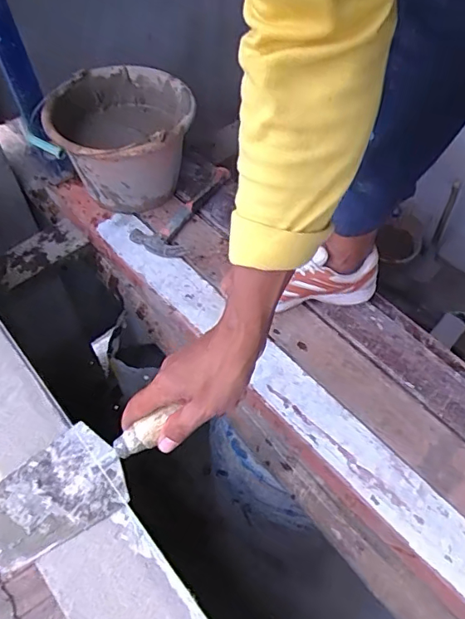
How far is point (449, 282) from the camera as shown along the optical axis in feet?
7.704

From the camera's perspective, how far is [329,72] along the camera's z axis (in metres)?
0.337

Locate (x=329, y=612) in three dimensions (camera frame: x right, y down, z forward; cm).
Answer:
(34.4, 108.0, 173.5)

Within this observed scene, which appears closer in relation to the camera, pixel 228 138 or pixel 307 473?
pixel 307 473

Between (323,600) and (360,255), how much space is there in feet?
4.811

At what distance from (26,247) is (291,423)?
0.659 metres

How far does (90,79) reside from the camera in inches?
38.60

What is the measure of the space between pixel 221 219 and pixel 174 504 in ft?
4.097

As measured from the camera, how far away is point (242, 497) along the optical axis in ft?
3.736

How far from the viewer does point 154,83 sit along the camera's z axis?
3.265 feet

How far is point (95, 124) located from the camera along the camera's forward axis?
100.8 centimetres

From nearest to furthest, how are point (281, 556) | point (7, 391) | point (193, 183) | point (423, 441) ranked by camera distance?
1. point (7, 391)
2. point (423, 441)
3. point (193, 183)
4. point (281, 556)

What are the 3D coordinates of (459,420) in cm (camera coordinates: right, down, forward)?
(37.1, 18.1, 79.7)

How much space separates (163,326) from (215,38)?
88.3 cm

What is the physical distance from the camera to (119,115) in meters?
1.037

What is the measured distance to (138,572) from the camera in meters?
0.476

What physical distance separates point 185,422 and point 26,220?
118.3 cm

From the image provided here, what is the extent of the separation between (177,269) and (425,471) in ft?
1.815

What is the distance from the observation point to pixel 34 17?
898 mm

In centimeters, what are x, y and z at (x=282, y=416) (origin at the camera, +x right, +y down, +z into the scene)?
(8.0, 17.0, 77.7)

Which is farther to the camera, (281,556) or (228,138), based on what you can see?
(281,556)

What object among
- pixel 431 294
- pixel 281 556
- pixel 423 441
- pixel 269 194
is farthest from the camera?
pixel 431 294

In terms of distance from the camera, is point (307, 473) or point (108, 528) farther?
point (307, 473)
